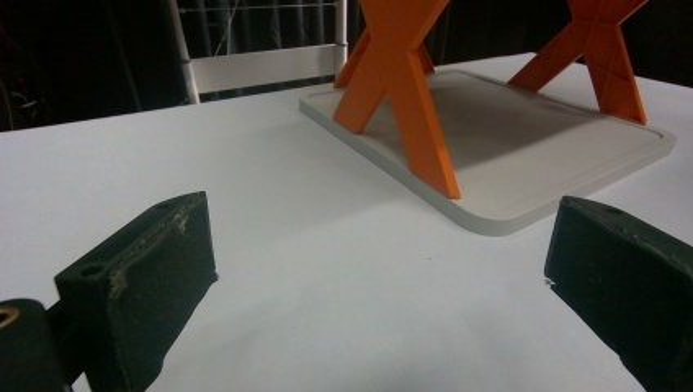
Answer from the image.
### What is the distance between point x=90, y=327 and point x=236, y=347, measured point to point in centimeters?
Around 9.4 cm

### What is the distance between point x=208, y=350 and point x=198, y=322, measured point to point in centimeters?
Around 1.5 cm

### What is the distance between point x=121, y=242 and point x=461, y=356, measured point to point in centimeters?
Around 12.6 cm

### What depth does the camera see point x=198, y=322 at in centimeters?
Around 15.0 cm

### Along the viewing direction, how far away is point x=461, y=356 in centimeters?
Around 13.8 cm

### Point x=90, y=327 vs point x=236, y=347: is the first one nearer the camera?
Yes

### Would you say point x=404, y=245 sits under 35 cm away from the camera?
Yes

